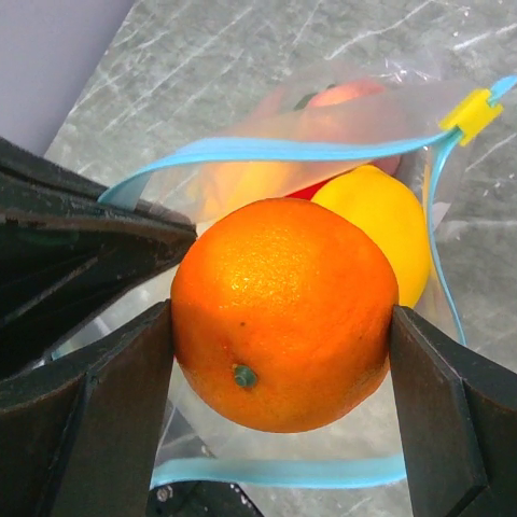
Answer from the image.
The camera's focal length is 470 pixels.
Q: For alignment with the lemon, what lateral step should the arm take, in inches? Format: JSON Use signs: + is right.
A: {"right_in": 1.7}
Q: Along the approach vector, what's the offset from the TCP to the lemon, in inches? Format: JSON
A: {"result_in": 2.8}
